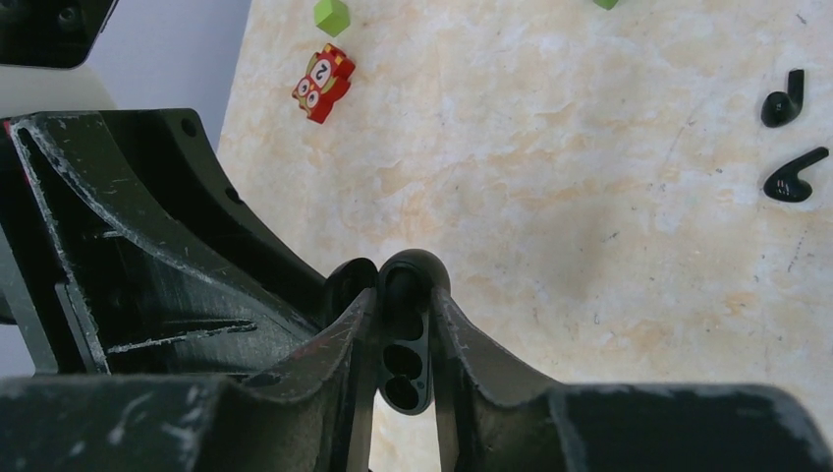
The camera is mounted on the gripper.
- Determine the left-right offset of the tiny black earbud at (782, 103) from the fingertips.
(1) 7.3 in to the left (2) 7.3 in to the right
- (2)
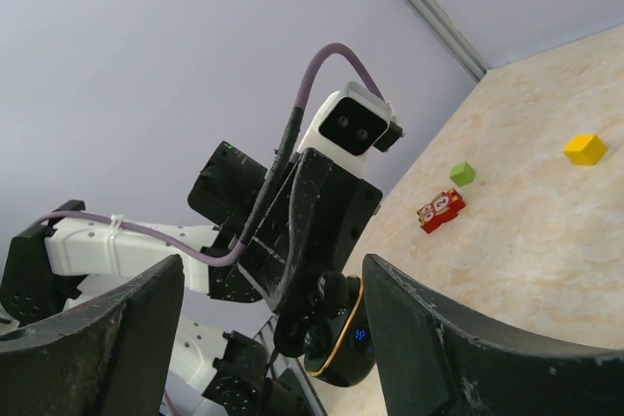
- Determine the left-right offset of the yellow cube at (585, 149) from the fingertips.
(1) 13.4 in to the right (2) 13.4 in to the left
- (1)
